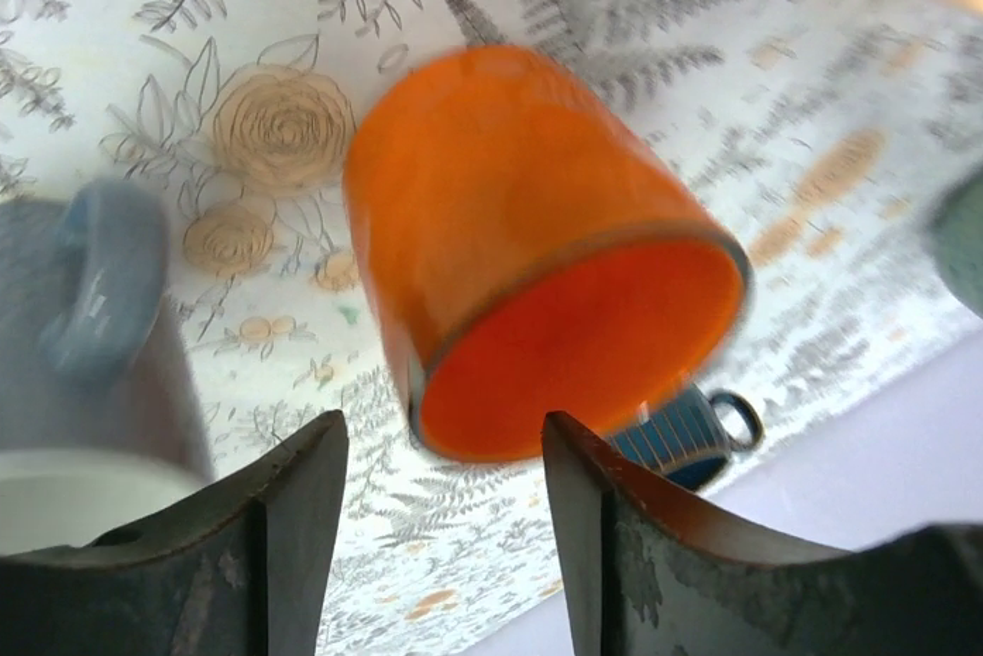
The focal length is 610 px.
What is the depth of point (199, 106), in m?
0.153
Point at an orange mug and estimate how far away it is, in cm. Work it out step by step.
Pixel: (576, 337)
Edges: (483, 48), (606, 431)
Size in pixels = sqrt((606 - 483)^2 + (431 - 48)^2) = 402 px
True size: about 11.2 cm
Depth = focal length * true size / size in pixels = 610 * 11.2 / 402 = 17.0 cm
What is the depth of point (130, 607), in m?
0.052
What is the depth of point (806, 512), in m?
0.587
